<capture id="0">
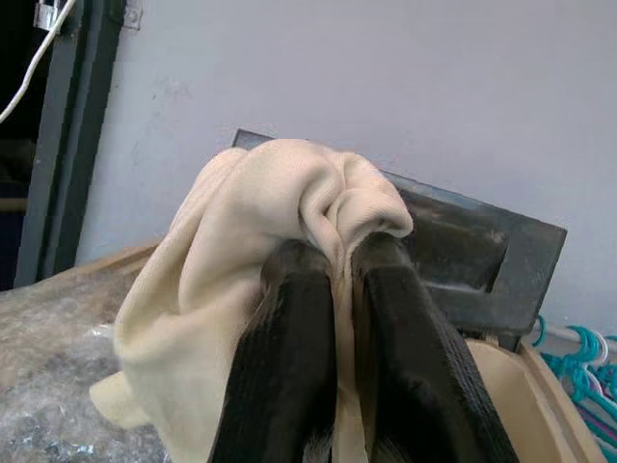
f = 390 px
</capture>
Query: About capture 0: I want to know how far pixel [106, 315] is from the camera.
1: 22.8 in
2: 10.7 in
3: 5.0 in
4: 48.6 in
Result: 2: 10.7 in
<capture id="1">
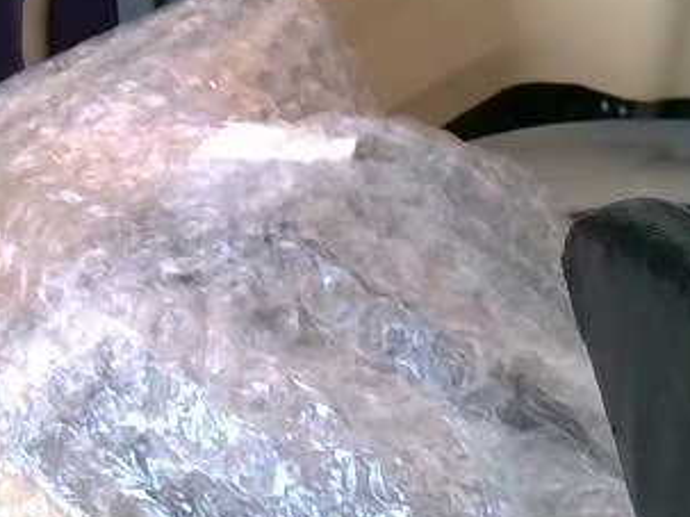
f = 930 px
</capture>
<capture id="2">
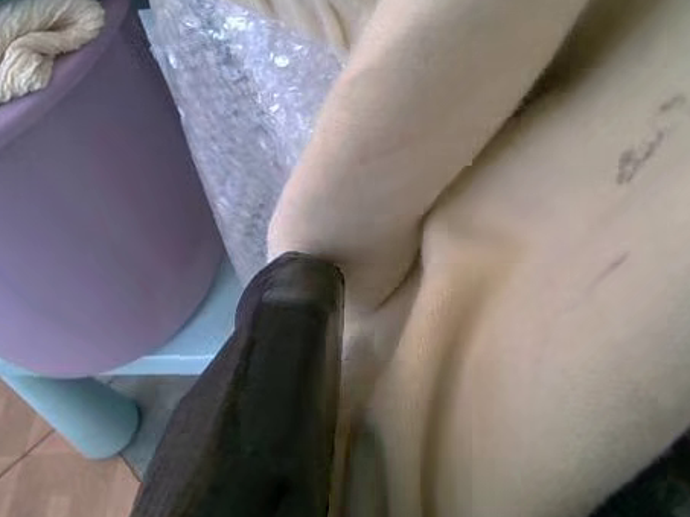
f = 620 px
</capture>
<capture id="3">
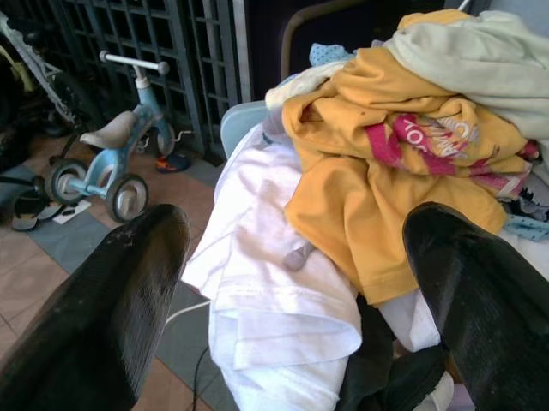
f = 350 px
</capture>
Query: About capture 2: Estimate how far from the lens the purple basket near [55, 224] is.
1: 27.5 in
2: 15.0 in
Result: 2: 15.0 in
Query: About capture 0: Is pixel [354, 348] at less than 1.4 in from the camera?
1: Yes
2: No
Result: 2: No
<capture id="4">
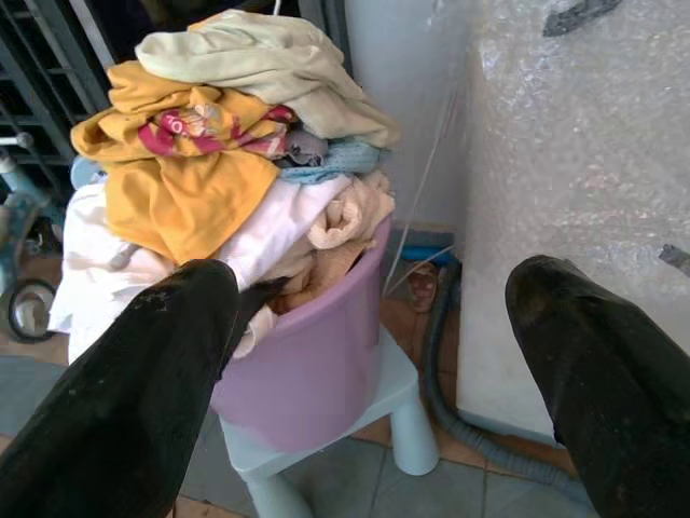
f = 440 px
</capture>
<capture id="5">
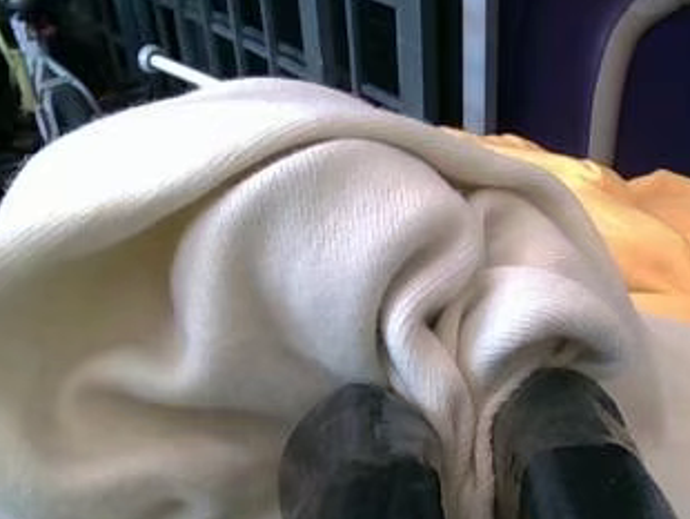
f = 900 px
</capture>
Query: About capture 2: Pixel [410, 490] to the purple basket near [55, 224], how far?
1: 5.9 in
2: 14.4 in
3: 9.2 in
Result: 2: 14.4 in
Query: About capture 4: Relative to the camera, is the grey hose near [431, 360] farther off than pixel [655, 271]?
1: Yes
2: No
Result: 1: Yes
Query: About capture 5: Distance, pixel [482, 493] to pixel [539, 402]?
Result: 0.4 in
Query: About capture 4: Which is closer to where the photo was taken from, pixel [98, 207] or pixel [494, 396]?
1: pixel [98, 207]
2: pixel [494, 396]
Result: 1: pixel [98, 207]
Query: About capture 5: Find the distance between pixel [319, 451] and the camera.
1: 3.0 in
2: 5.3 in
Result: 1: 3.0 in
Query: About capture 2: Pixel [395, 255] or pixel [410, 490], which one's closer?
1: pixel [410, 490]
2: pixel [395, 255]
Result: 1: pixel [410, 490]
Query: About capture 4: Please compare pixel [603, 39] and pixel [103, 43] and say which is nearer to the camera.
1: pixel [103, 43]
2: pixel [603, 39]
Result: 2: pixel [603, 39]
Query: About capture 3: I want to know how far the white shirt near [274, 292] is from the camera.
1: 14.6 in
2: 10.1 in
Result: 2: 10.1 in
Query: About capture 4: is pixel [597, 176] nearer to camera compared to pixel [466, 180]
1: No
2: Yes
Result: 2: Yes
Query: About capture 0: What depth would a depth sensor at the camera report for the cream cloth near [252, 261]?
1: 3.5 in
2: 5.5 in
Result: 1: 3.5 in
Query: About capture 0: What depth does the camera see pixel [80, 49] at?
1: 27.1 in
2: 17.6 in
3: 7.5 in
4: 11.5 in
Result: 1: 27.1 in
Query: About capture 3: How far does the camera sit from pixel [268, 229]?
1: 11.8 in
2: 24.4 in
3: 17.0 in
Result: 1: 11.8 in
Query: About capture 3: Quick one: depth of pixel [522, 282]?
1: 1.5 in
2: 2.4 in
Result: 2: 2.4 in
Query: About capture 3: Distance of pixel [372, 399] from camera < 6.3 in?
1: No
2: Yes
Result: 1: No
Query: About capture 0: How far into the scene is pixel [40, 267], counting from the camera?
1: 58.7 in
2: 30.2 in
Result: 2: 30.2 in
